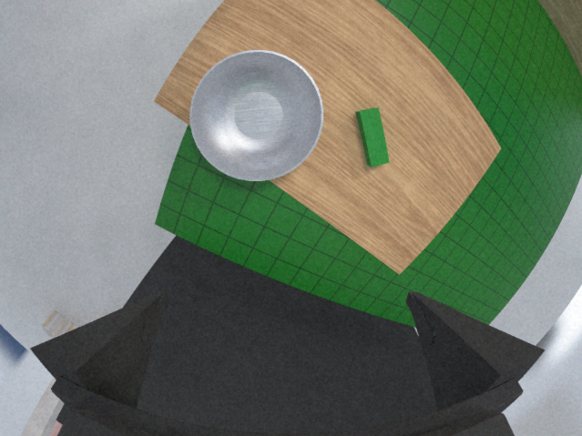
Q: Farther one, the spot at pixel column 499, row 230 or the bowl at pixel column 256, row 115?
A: the spot at pixel column 499, row 230
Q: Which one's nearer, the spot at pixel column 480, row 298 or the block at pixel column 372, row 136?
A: the block at pixel column 372, row 136
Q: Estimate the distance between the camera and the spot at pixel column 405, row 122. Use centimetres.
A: 36.2 cm
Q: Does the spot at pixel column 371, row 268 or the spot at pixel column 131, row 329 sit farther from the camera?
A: the spot at pixel column 371, row 268
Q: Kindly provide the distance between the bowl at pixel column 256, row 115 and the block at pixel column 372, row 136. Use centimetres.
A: 18.1 cm
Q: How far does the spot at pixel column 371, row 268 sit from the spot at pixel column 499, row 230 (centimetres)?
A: 35.8 cm
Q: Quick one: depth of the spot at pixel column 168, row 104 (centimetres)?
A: 33.7 cm
